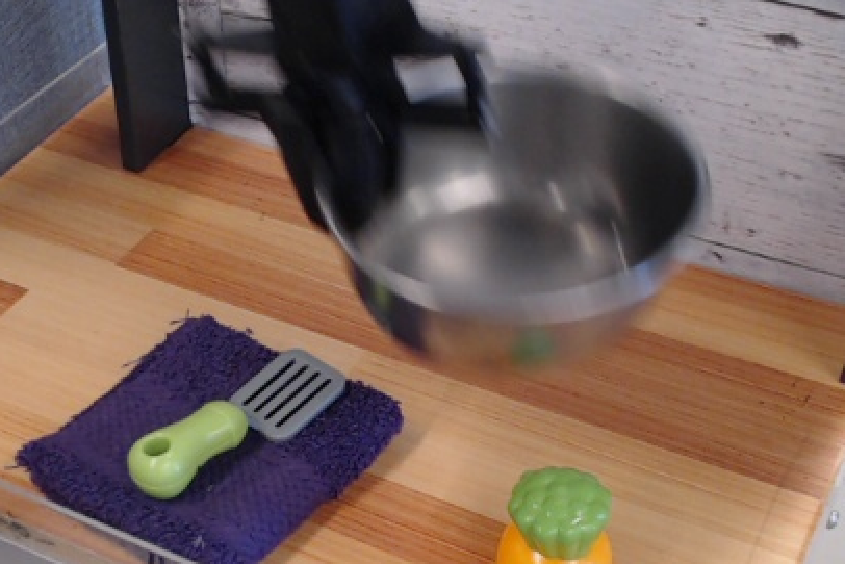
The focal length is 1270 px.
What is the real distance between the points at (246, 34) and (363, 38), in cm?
4.7
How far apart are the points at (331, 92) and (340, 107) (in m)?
0.010
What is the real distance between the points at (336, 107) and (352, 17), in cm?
3.5
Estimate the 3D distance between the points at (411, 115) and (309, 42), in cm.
3.9
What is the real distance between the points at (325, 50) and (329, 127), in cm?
3.3
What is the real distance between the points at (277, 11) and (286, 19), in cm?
0.3
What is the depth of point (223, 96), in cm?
42.6
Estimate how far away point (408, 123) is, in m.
0.400
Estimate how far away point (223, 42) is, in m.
0.414
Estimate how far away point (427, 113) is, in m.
0.395
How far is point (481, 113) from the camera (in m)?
0.392
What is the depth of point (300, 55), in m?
0.393
